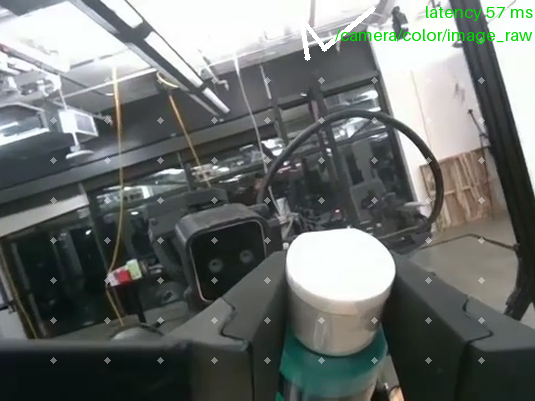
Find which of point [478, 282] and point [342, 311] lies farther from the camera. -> Point [478, 282]
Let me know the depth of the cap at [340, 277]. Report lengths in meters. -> Roughly 0.08 metres
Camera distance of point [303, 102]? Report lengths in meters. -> Roughly 4.45 metres
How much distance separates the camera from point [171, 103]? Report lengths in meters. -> Roughly 4.52 metres
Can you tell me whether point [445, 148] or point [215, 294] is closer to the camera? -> Point [215, 294]
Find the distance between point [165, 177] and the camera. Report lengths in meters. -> Roughly 4.56 metres
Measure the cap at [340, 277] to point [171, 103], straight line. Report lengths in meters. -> Roughly 4.74 metres
